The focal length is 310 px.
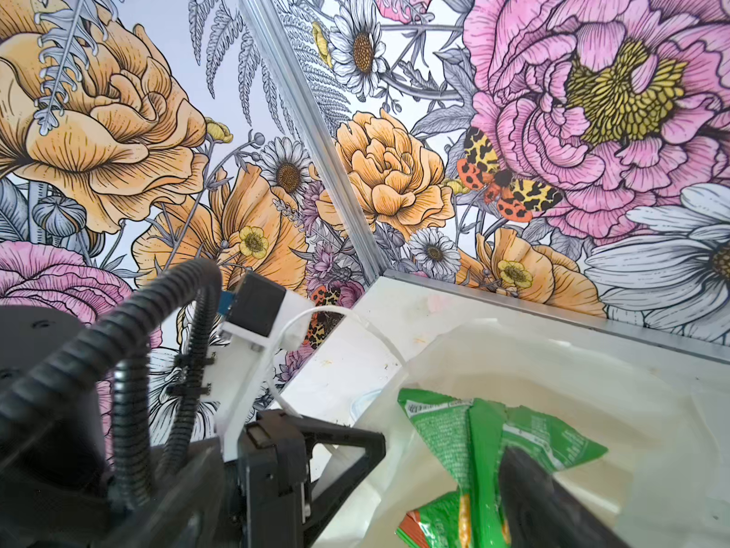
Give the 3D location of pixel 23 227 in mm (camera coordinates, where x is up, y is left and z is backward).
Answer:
(56, 438, -391)

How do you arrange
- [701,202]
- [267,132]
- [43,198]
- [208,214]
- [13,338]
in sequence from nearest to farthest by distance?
1. [13,338]
2. [701,202]
3. [43,198]
4. [208,214]
5. [267,132]

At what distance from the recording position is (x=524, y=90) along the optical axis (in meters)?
0.376

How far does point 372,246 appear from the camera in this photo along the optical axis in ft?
2.595

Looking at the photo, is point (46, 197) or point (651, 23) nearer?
point (651, 23)

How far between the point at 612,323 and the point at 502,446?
1.307ft

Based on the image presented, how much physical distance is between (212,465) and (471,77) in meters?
0.465

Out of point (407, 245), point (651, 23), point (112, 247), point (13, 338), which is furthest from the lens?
point (407, 245)

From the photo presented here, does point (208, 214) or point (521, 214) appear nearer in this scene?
point (521, 214)

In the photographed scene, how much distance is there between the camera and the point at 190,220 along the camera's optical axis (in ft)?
1.706

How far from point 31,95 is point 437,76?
0.512 metres

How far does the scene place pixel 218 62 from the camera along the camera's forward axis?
0.516m

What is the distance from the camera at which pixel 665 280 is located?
400mm

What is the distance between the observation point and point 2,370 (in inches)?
3.79

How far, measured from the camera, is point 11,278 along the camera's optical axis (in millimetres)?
389

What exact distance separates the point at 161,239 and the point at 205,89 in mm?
238

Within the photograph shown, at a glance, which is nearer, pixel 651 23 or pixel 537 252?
pixel 651 23

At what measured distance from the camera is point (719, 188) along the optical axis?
0.316 metres

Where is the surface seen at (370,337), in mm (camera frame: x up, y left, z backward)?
(-128, -11, -641)

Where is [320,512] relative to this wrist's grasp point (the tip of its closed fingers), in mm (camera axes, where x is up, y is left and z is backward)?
(-74, 23, -80)

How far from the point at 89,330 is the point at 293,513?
126 mm

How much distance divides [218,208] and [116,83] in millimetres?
198

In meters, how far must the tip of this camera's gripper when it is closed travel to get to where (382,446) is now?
0.135

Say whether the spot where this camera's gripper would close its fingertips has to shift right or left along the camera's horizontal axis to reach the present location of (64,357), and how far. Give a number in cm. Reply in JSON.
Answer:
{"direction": "left", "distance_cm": 6.0}

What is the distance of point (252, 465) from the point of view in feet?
0.436

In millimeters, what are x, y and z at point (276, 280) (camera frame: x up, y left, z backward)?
(-15, 187, -644)

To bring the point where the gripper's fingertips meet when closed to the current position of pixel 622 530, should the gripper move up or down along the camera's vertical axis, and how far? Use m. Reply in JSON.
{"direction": "down", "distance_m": 0.189}
